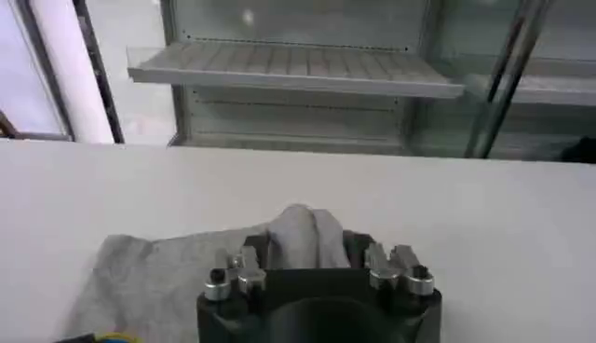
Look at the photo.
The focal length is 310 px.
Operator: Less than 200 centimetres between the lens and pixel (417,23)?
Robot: Yes
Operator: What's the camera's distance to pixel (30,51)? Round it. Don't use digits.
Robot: One hundred thirty-nine centimetres
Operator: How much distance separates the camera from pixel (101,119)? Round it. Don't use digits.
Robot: One hundred fifty-seven centimetres
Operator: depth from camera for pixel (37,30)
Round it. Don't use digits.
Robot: One hundred thirty-four centimetres
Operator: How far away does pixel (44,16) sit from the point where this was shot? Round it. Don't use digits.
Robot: One hundred thirty-one centimetres
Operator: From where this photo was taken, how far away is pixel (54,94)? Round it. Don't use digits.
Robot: One hundred forty-nine centimetres
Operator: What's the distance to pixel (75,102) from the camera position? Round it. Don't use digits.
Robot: One hundred fifty-three centimetres
